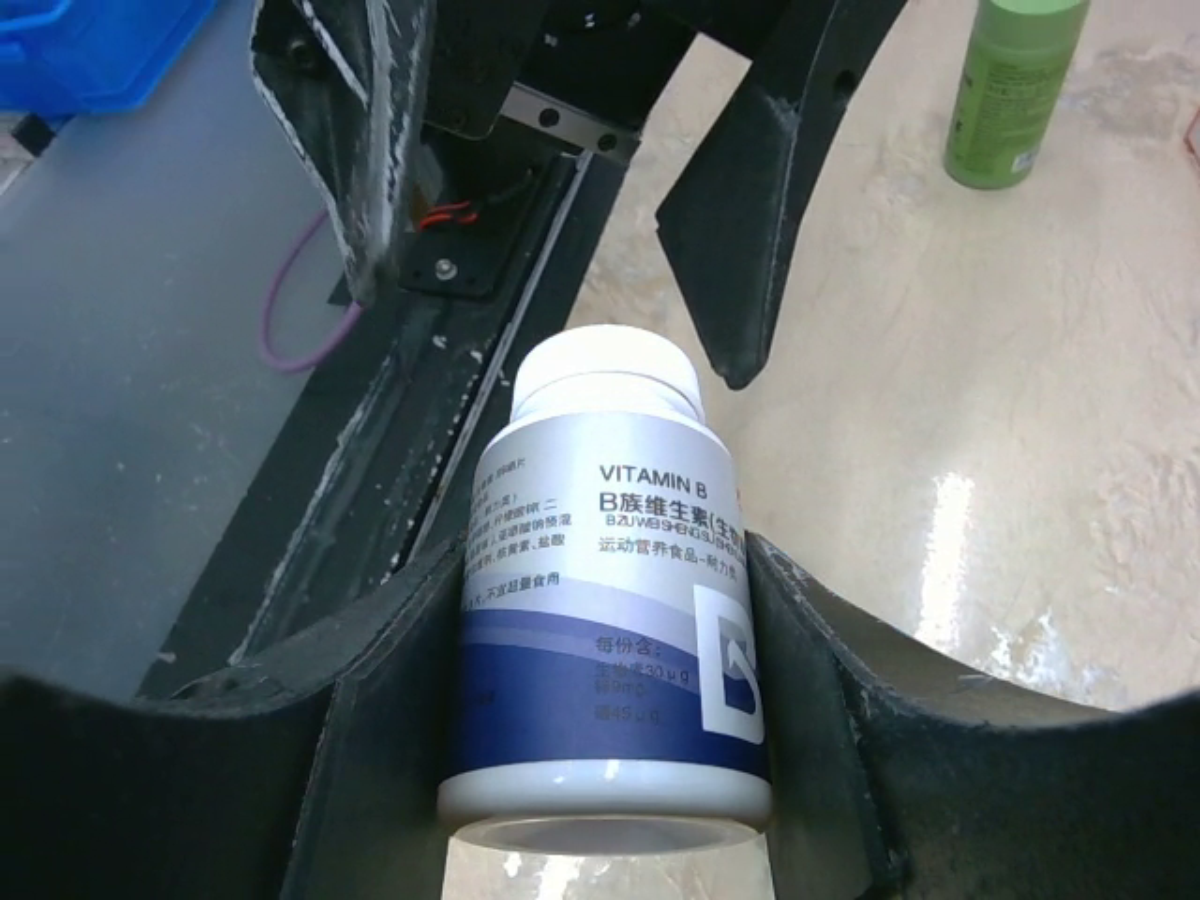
Give the depth of the white vitamin bottle at (610, 702) relative to the camera. Answer in inches.

3.7 inches, roughly.

Based on this photo, what's the distance between the white vitamin bottle at (610, 702) and the white cap at (597, 347) (inches)?

2.6 inches or so.

Measure the width of the white vitamin bottle at (610, 702) from the image. Answer in inches.

Somewhere near 1.8 inches.

Where along the depth axis is the white cap at (597, 347), counting from the camera (inches)?

Around 5.3 inches.

